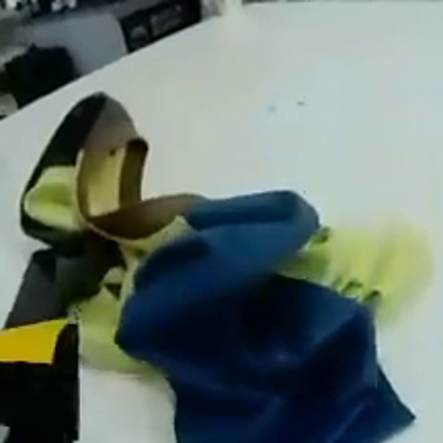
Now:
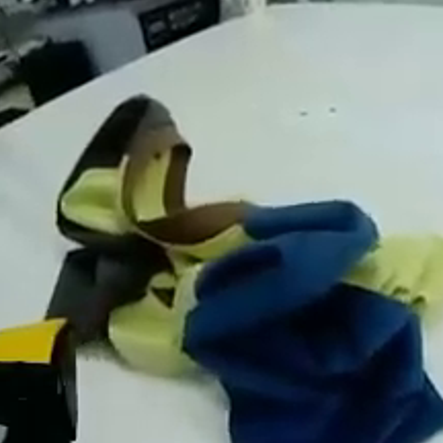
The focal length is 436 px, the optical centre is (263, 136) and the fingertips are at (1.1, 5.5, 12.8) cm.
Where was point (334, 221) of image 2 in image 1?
[273, 212]
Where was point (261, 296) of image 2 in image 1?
[195, 289]
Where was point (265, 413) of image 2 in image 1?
[208, 410]
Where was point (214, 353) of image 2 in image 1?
[153, 348]
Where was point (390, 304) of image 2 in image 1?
[339, 298]
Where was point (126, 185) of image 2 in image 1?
[81, 182]
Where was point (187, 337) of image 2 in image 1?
[122, 331]
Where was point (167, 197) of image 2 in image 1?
[122, 193]
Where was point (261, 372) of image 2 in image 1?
[203, 367]
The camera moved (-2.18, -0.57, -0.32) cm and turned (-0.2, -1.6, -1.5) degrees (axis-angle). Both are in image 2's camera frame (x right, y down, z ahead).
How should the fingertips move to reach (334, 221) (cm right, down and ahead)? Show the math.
In image 1: (273, 212)
Lens distortion: small
Without the rotation = (273, 212) rotated by (0.2, 1.6, 1.5) degrees = (283, 211)
Disparity in x = 283 - 334 = -51 px
Pixels from centre = 283 - 263 = 20 px
Depth = (focal length * move right - pixels from centre * move ahead) / disparity = (436 * (-2.18) - 20 * (-0.32)) / (-51) = (-950.48 - (-6.4)) / (-51) = -944.08 / (-51) = 18.5 cm
Right of the camera = (x - centre x) * depth / focal length = (334 - 263) * 18.5 / 436 = 3.0 cm
Down from the camera = (y - centre y) * depth / focal length = (221 - 136) * 18.5 / 436 = 3.6 cm
Offset = (right, down, depth) - fingertips = (3.0, 3.6, 18.5) - (1.1, 5.5, 12.8) = (1.9, -1.9, 5.7) cm
Between the fingers? no
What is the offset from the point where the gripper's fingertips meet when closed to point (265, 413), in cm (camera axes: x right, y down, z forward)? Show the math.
In image 1: (208, 410)
Lens distortion: too large to triangulate
Depth: about 16.1 cm
Right of the camera: about 0.1 cm
Down from the camera: about 12.0 cm
Offset = (right, down, depth) - fingertips = (0.1, 12.0, 16.1) - (1.1, 5.5, 12.8) = (-1.0, 6.5, 3.3) cm
Between the fingers? no
